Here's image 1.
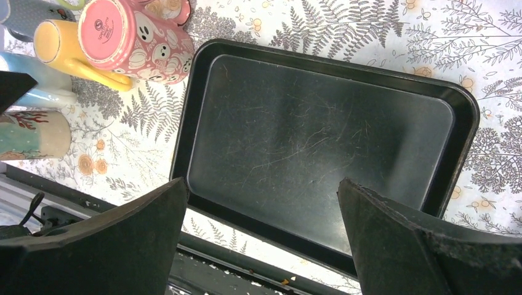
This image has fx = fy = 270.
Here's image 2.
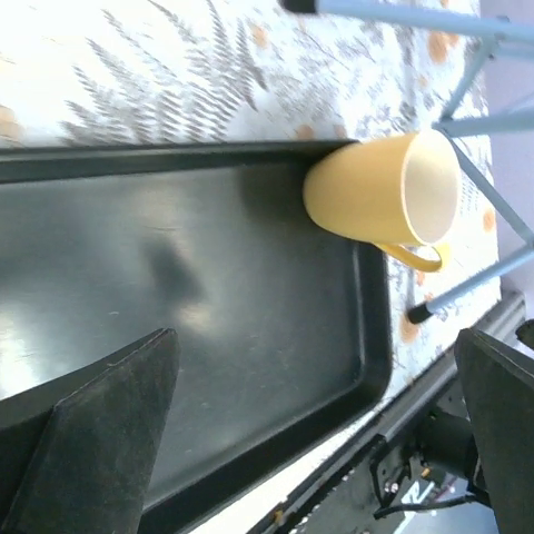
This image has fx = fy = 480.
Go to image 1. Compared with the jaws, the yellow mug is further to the left in the image.
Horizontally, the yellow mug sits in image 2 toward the right.
